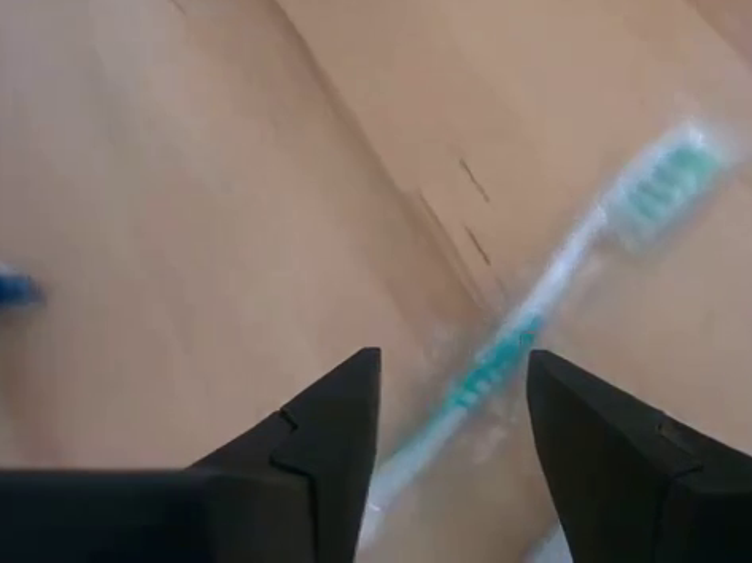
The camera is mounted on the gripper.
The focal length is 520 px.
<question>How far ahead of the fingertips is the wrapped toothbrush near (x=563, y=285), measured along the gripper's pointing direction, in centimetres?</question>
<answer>4.1 cm.</answer>
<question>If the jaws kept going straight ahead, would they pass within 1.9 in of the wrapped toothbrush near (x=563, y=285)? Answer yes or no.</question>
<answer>Yes.</answer>
